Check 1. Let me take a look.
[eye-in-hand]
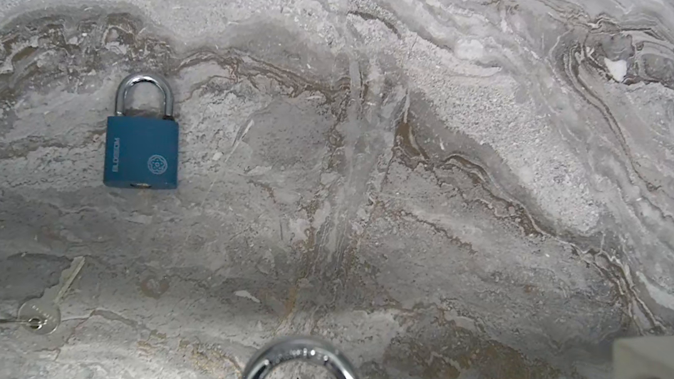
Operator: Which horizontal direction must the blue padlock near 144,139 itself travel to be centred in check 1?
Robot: right
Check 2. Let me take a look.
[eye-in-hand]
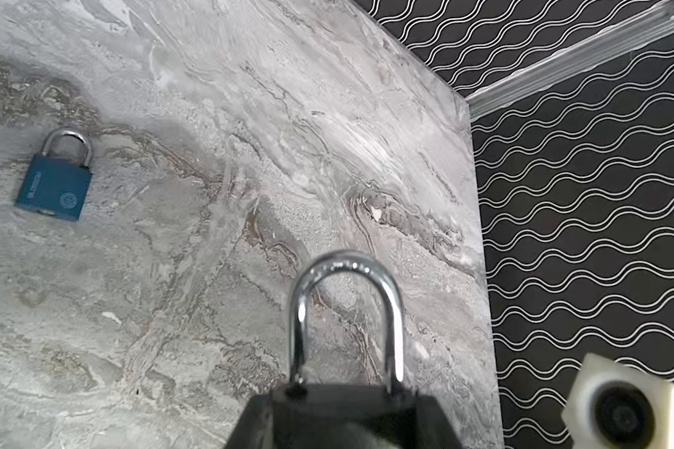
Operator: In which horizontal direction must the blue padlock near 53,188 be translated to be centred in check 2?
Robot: right
